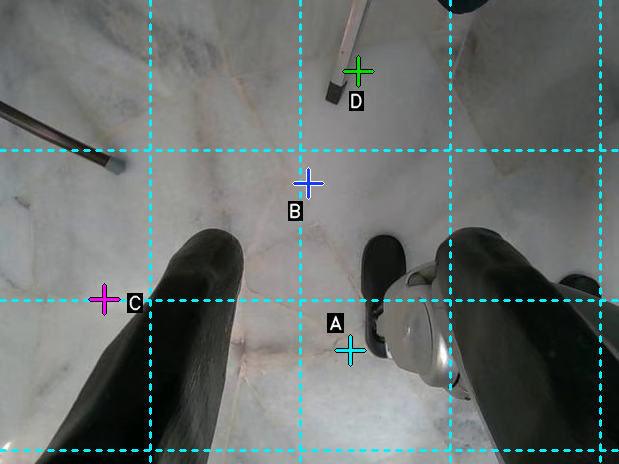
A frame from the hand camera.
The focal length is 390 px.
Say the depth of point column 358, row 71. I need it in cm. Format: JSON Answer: {"estimate_cm": 60.2}
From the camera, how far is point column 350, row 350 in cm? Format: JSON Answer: {"estimate_cm": 62.1}
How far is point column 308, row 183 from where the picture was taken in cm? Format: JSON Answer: {"estimate_cm": 61.6}
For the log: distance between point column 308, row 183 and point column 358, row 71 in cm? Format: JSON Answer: {"estimate_cm": 18.9}
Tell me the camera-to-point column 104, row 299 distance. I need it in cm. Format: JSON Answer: {"estimate_cm": 65.7}
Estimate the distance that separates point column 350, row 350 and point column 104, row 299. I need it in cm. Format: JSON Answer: {"estimate_cm": 42.0}
